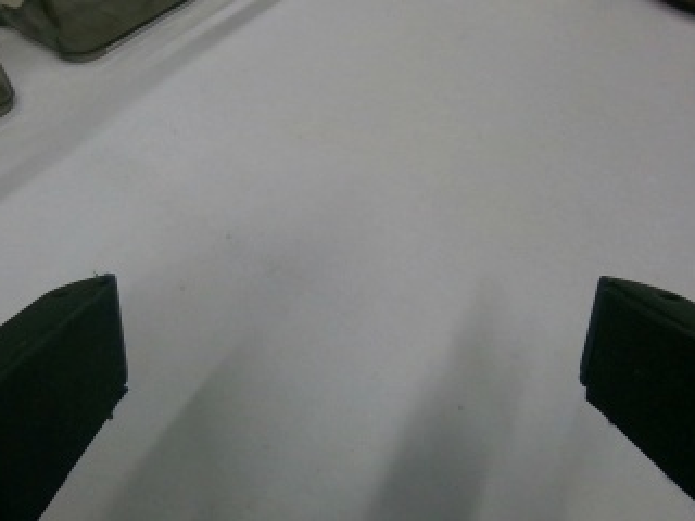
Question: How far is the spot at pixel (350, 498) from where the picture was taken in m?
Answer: 0.107 m

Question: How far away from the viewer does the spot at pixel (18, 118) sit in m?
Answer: 0.156 m

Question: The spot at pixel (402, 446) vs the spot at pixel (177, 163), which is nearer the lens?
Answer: the spot at pixel (402, 446)

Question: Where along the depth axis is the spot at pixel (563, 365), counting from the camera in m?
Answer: 0.135 m

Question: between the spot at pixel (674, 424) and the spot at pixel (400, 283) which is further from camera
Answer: the spot at pixel (400, 283)

